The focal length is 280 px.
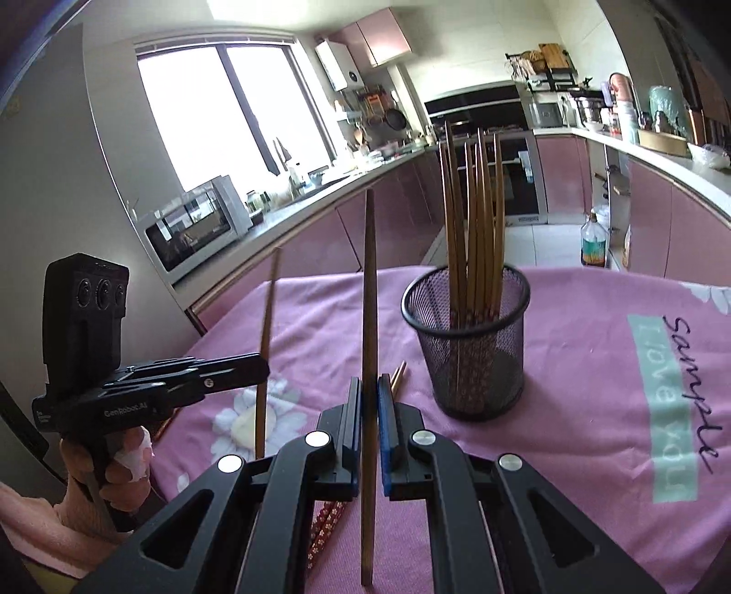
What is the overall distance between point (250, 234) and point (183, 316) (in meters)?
0.494

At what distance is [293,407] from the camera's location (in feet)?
0.913

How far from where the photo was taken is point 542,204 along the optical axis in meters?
1.793

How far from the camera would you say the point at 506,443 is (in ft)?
0.554

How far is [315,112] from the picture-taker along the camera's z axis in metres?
1.874

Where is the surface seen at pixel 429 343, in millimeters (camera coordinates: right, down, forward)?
(39, 17, 172)

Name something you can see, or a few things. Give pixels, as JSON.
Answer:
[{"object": "black mesh cup", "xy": [470, 347]}]

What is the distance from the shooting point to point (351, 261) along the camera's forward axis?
118.0cm

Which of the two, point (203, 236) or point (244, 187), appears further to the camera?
point (244, 187)

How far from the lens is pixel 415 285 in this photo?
20.5 cm

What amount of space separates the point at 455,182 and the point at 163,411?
24.2cm

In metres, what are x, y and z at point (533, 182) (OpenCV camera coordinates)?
(1.299, -1.032, 1.717)

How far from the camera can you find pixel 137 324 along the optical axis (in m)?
0.435

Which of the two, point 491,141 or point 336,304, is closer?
point 336,304

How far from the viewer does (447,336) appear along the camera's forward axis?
15.0 centimetres

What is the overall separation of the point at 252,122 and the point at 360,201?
40.98 inches

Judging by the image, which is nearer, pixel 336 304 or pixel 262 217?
pixel 336 304

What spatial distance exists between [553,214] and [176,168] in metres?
2.602
